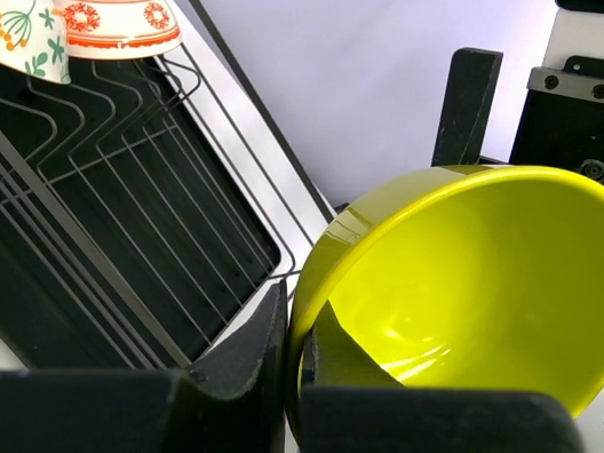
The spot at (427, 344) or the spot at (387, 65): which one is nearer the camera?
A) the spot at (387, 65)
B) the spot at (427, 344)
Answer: B) the spot at (427, 344)
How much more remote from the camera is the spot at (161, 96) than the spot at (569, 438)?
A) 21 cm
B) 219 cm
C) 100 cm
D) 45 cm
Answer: D) 45 cm
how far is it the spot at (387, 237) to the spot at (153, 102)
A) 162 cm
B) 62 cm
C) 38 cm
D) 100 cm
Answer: C) 38 cm
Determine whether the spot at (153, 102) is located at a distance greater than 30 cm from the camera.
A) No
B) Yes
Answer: B) Yes
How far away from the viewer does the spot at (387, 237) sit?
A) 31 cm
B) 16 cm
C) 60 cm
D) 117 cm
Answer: B) 16 cm
